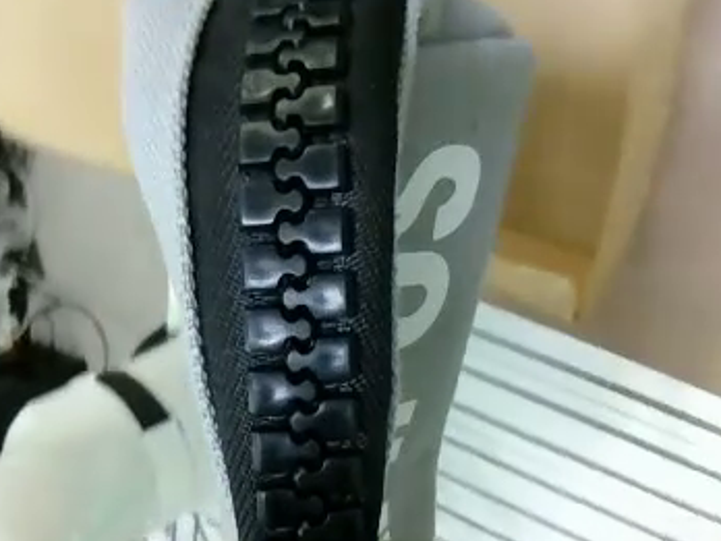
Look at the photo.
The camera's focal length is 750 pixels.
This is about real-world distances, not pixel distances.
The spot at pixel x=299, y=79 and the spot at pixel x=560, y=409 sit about 468 mm from each other.
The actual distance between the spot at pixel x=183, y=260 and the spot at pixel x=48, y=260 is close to 2064 mm.
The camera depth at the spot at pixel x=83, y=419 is 427 mm.
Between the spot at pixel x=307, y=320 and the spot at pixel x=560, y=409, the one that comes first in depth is the spot at pixel x=307, y=320.
